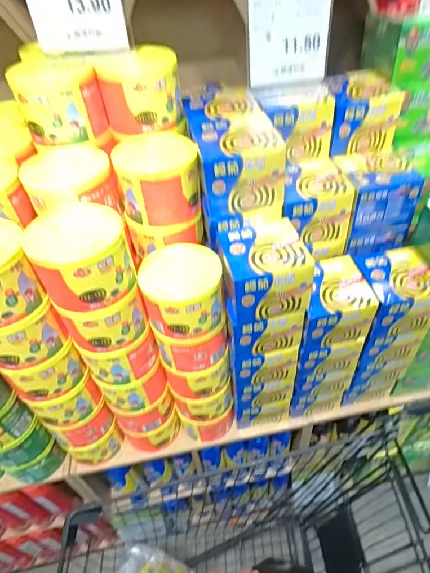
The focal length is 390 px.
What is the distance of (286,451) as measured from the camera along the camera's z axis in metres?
1.077

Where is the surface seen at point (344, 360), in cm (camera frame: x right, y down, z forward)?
(28.2, 16.2, 81.0)

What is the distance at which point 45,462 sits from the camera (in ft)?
3.002

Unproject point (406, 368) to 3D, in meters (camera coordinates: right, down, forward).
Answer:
(0.476, 0.206, 0.918)

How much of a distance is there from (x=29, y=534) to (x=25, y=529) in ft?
0.118

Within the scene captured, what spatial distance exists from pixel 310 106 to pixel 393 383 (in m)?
0.694

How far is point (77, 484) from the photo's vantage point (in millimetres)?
971

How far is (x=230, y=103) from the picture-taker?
0.766 meters

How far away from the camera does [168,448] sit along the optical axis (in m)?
0.977

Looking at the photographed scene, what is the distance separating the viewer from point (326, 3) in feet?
2.272

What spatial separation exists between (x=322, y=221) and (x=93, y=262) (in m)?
0.433

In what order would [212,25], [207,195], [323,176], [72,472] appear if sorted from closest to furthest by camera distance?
1. [207,195]
2. [323,176]
3. [72,472]
4. [212,25]

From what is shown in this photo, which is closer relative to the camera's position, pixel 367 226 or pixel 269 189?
pixel 269 189

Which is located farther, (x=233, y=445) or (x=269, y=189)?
(x=233, y=445)

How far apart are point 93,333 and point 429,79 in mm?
820

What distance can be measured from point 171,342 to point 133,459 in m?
0.464

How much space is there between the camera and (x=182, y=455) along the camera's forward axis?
101.3cm

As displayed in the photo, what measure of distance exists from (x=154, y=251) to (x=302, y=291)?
0.915 ft

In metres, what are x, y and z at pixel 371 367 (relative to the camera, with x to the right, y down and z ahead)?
(0.366, 0.189, 0.864)

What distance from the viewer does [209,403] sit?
85.1 cm

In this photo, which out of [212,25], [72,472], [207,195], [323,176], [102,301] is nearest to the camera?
[102,301]

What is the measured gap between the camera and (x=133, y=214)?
0.692 metres

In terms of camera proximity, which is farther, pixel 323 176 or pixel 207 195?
pixel 323 176
